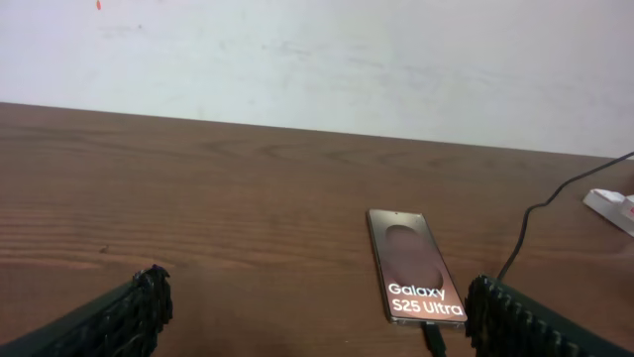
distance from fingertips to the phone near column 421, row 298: 24.3 cm.
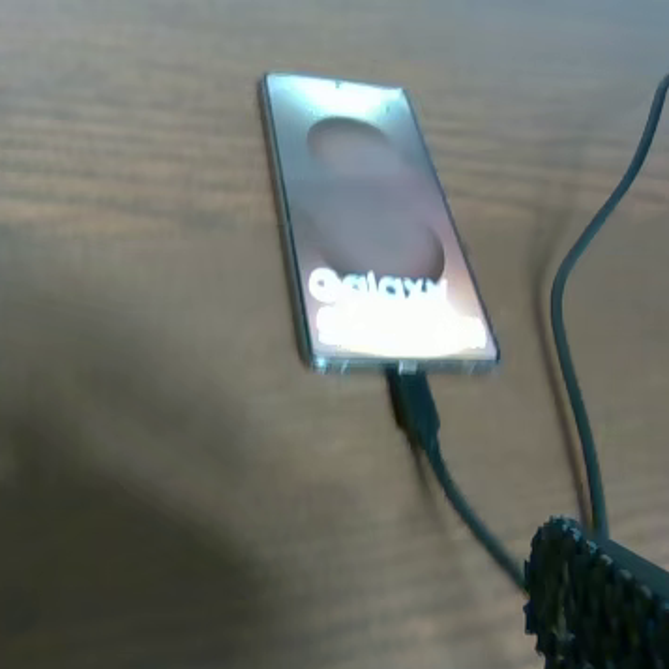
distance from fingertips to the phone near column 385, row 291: 15.5 cm.
